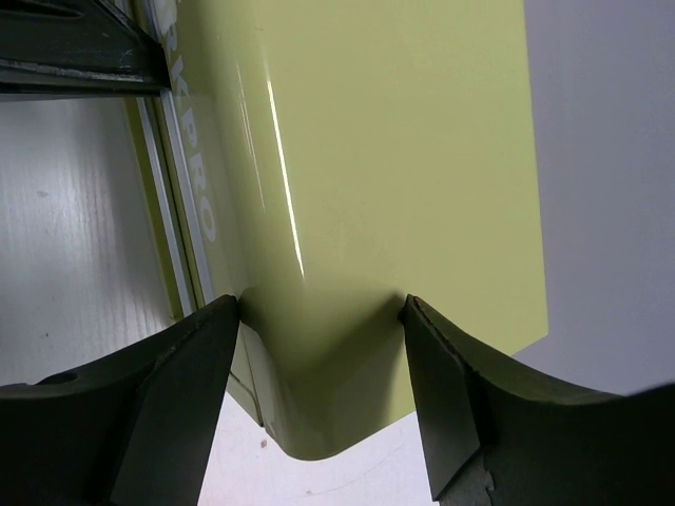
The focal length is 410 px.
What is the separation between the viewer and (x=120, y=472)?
7.0 cm

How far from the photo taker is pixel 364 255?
140 millimetres

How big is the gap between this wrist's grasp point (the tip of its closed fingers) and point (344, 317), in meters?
0.014

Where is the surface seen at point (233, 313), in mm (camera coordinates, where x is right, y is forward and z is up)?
(-36, 142, -19)

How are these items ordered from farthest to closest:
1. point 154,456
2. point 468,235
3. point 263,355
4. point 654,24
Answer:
1. point 654,24
2. point 468,235
3. point 263,355
4. point 154,456

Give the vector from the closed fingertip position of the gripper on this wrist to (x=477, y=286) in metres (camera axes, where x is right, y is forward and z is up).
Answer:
(0.063, 0.019, 0.006)

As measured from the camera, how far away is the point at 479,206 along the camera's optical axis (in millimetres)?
166

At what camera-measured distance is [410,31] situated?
143 mm

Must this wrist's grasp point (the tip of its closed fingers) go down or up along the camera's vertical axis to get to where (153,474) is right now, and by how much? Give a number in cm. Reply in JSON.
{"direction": "down", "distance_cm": 2.7}

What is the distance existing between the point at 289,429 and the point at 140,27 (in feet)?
0.562

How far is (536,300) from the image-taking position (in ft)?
0.616

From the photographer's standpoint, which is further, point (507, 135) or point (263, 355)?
point (507, 135)

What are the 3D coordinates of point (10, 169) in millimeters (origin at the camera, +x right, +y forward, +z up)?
(-200, 249, 55)

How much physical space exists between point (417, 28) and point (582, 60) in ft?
1.237

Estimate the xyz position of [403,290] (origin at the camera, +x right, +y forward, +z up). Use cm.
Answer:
(2.4, 14.9, -1.1)

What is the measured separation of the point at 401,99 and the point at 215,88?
6.2cm

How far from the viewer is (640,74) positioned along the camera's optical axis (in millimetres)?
486

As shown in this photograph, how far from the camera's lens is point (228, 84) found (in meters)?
0.119

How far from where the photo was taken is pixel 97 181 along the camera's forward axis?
274 mm

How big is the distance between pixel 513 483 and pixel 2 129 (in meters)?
0.314

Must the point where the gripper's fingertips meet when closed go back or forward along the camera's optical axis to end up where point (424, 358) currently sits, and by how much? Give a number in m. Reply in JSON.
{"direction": "back", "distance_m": 0.032}

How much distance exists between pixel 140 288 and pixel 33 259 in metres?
0.066

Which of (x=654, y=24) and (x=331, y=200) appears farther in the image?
(x=654, y=24)

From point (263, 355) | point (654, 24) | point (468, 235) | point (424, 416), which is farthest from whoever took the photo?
point (654, 24)

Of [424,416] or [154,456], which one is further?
[424,416]

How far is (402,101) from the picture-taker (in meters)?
0.144

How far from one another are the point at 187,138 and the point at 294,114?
0.174 ft
